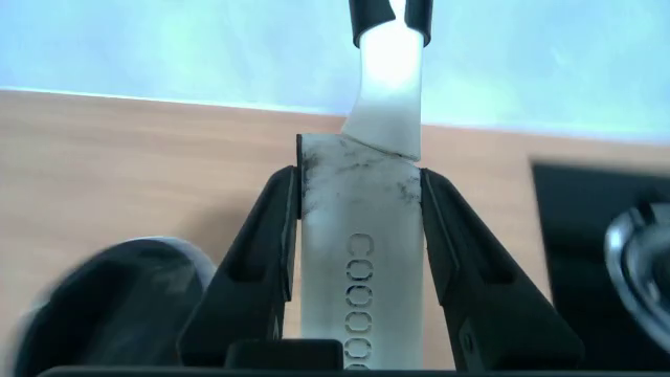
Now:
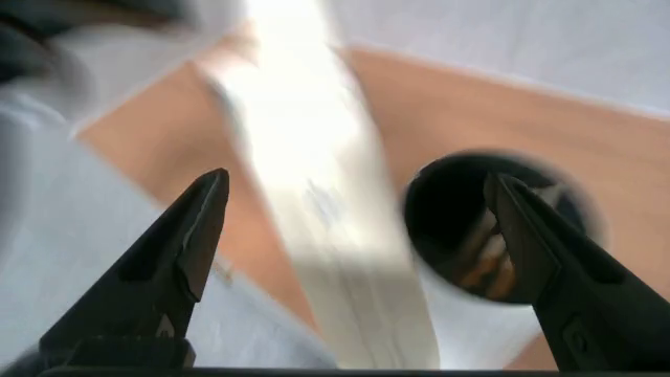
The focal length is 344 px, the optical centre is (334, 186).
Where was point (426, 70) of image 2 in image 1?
[186, 114]
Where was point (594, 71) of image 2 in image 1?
[318, 99]
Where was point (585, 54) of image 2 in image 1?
[305, 85]
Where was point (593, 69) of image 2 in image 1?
[317, 97]
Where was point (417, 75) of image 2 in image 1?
[179, 120]
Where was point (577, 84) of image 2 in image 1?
[312, 110]
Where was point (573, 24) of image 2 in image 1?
[283, 61]
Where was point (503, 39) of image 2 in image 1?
[235, 78]
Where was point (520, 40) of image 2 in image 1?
[250, 78]
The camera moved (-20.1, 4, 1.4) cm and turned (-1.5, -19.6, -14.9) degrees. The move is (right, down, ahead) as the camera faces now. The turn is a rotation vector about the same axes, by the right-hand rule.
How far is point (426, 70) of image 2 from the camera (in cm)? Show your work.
In image 1: (186, 114)
Lens distortion: small
Without the rotation = (186, 114) rotated by (1.5, 19.6, 14.9) degrees = (333, 91)
Shift in x = 333 - 426 = -93 px
Pixels from centre = 333 - 334 = -1 px
Depth = (focal length * move right - pixels from centre * move ahead) / shift = (344 * (-20.1) - (-1) * 1.4) / (-93) = (-6914.4 - (-1.4)) / (-93) = -6913 / (-93) = 74.3 cm
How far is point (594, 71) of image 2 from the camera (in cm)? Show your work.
In image 1: (318, 99)
Lens distortion: small
Without the rotation = (318, 99) rotated by (1.5, 19.6, 14.9) degrees = (464, 99)
Shift in x = 464 - 594 = -130 px
Pixels from centre = 464 - 334 = 130 px
Depth = (focal length * move right - pixels from centre * move ahead) / shift = (344 * (-20.1) - 130 * 1.4) / (-130) = (-6914.4 - 182) / (-130) = -7096.4 / (-130) = 54.6 cm
